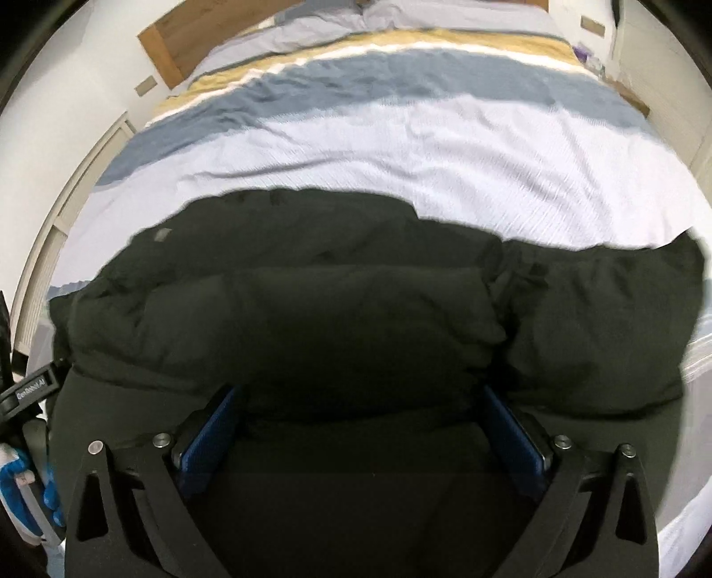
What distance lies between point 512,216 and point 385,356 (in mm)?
179

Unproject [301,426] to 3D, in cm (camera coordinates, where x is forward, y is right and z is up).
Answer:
(11.8, -2.9, -5.8)

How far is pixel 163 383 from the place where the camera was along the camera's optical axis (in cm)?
12.5

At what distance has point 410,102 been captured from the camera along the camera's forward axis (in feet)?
1.004

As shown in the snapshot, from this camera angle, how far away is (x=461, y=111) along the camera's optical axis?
0.914 feet

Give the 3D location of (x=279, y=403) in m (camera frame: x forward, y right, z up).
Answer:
(0.116, -0.038, -0.046)

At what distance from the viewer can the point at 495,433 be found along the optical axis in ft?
0.310

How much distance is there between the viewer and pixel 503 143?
0.243 m

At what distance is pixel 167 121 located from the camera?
550 millimetres

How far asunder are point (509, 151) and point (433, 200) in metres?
0.123

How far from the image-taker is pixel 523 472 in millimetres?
65

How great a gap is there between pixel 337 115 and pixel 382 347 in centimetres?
36.0

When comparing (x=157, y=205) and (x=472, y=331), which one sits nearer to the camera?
(x=472, y=331)

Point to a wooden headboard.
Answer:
(165,45)

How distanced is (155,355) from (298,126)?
14.07 inches

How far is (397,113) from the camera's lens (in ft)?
0.980

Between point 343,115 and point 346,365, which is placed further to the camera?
point 343,115
